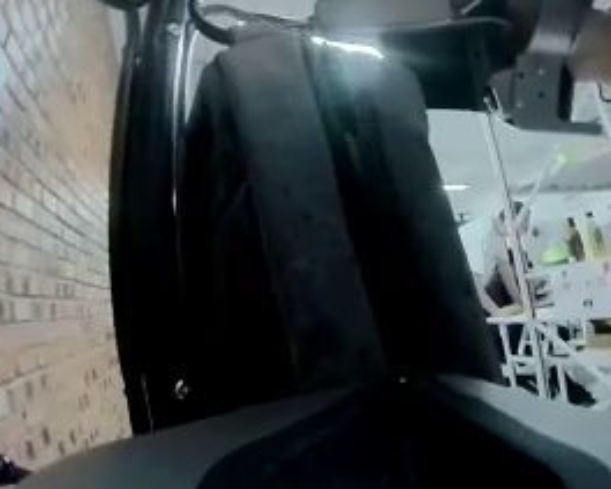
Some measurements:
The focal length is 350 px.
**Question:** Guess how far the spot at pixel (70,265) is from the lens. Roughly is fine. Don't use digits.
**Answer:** One hundred fourteen centimetres.

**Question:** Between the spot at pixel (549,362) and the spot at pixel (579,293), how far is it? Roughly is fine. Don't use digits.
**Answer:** Forty-three centimetres.

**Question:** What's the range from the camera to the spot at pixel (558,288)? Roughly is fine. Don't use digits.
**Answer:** One hundred twenty-five centimetres.

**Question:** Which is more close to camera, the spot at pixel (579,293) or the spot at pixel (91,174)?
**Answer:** The spot at pixel (579,293).

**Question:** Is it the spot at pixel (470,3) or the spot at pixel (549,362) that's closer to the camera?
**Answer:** The spot at pixel (470,3).

